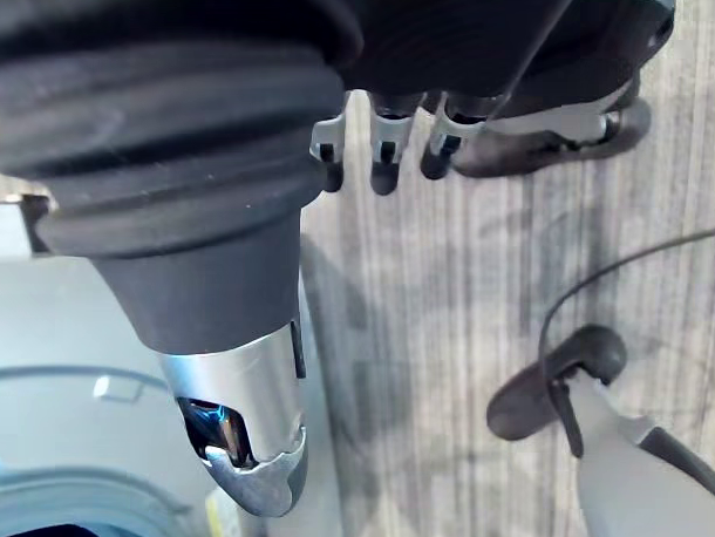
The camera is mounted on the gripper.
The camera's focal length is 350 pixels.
How far does the surface at x=227, y=279 lie from the point of view of this shot? (in cm) -> 6.4 centimetres
Depth ordering question: the surface at x=288, y=131 in front of the surface at x=516, y=366 relative to the camera? -> yes
Can you estimate how far the surface at x=288, y=131 is from the surface at x=227, y=279? (in cm) -> 2.8 centimetres
If I'm looking through this camera, how far away is the surface at x=620, y=493? (in cm) -> 19.1 centimetres
Next, the distance between the surface at x=508, y=82 and the surface at x=546, y=194. (in cm) -> 36.8 centimetres
From the camera's point of view, is the surface at x=508, y=82 or the surface at x=608, y=405 farther away? -> the surface at x=608, y=405
How far away from the viewer does the surface at x=546, y=194 sit? (in cm) -> 41.3 centimetres
Judging from the image, how far is the surface at x=620, y=493 from the surface at x=516, y=366? (in cm) -> 26.7 centimetres
